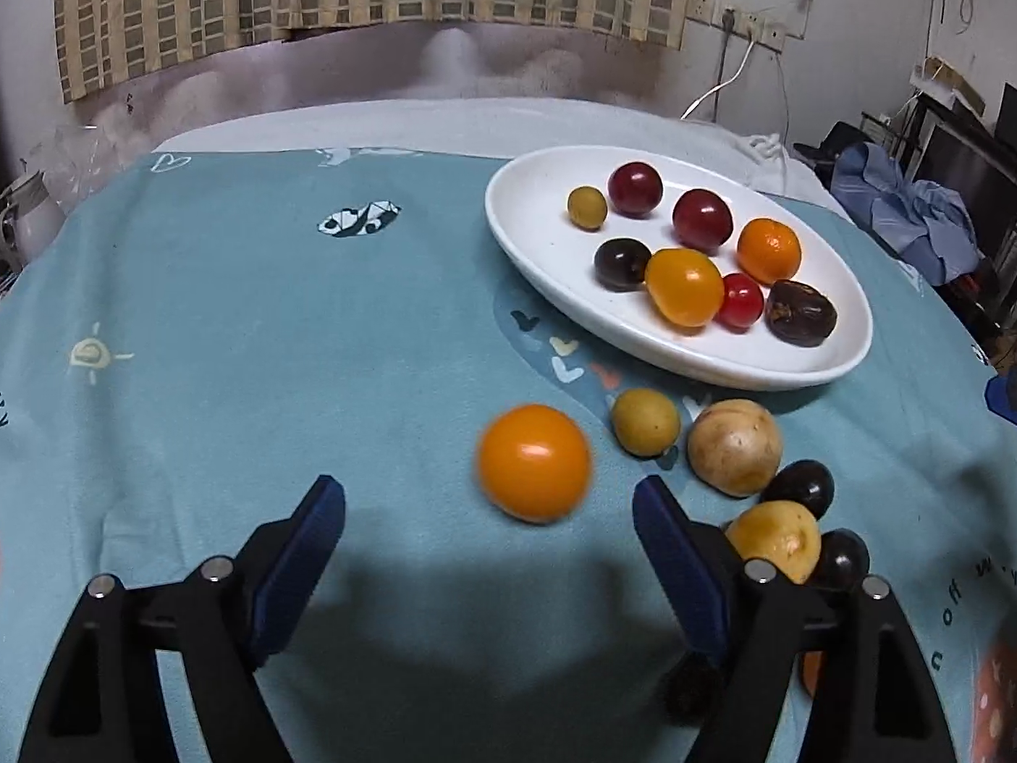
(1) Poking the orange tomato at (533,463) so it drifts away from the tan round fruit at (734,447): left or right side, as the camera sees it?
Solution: right
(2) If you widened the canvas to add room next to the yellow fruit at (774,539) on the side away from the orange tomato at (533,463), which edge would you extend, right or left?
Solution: right
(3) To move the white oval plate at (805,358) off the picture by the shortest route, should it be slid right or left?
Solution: right
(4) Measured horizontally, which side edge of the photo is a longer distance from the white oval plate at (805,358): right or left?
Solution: left
